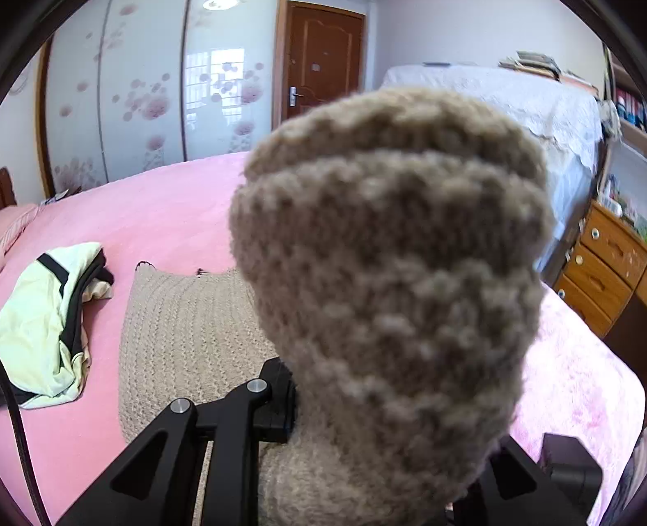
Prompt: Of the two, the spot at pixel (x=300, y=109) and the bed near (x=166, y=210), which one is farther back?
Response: The spot at pixel (x=300, y=109)

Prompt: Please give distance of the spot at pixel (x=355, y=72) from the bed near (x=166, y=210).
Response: 2.71 metres

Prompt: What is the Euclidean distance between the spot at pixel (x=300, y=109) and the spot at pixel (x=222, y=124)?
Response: 1.03 metres

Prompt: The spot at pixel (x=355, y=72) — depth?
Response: 2.22 metres

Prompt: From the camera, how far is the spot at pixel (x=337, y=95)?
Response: 2.32 metres

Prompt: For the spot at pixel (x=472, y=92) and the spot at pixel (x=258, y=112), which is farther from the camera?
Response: The spot at pixel (x=258, y=112)

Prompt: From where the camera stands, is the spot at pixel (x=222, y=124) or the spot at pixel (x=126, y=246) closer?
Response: The spot at pixel (x=126, y=246)

